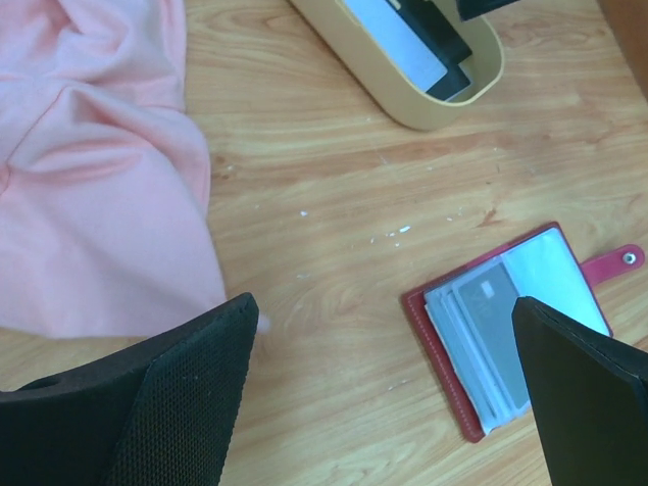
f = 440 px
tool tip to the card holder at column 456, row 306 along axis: 0.071 meters
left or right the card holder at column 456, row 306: right
